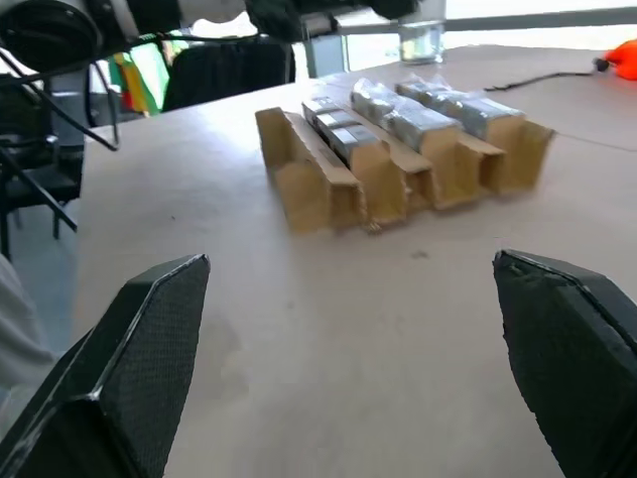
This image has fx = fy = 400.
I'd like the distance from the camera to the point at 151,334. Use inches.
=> Around 2.7 in
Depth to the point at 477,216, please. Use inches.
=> Around 9.7 in
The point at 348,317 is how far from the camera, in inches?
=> Around 7.2 in
